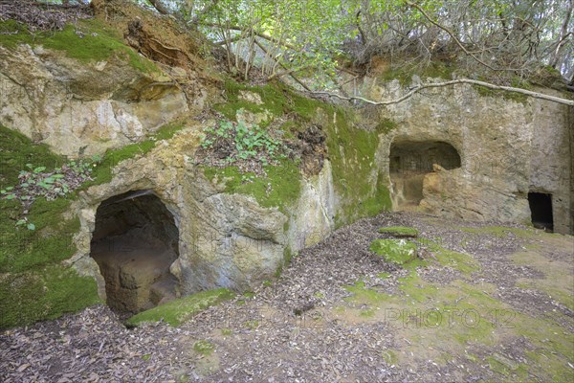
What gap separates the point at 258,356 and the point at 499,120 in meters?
10.3

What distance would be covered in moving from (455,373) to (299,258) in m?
2.81

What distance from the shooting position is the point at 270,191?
4.71m

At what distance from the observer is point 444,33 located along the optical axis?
9.87 m

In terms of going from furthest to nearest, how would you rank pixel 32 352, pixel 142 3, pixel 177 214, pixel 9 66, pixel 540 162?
pixel 540 162 > pixel 142 3 > pixel 177 214 > pixel 9 66 > pixel 32 352

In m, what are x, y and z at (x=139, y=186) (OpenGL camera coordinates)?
(-2.40, 0.09, -4.70)

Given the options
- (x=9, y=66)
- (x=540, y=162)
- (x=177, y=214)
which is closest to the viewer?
(x=9, y=66)

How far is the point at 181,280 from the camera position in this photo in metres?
5.27

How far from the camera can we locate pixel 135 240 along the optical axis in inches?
288

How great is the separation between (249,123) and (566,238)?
9.16 metres

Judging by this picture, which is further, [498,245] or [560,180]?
[560,180]

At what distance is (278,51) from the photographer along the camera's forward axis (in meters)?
7.08

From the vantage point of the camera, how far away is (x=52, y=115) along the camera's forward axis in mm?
3992

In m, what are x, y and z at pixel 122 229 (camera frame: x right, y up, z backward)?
(-4.21, -0.97, -7.42)

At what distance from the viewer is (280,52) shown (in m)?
6.74

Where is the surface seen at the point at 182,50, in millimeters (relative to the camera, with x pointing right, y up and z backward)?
(-1979, 2666, -5465)

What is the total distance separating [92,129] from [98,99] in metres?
0.48

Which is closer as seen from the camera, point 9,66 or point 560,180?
point 9,66

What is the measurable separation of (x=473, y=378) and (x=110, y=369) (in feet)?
11.7

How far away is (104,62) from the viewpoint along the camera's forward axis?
4.27 m

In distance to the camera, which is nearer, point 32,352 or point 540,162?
point 32,352

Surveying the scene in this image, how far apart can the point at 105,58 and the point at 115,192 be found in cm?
198

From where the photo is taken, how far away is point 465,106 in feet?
31.3
